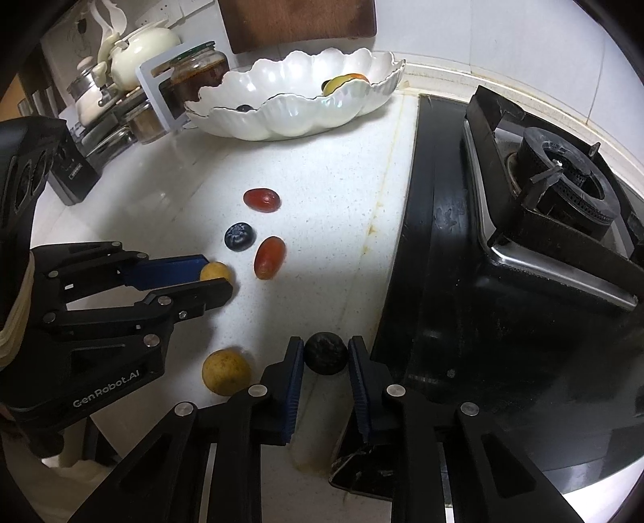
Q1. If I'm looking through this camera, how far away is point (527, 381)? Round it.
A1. 10 cm

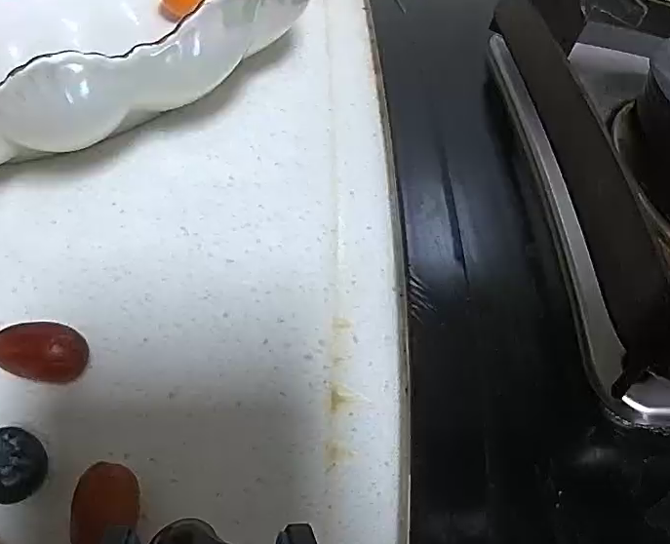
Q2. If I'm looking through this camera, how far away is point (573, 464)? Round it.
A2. 15 cm

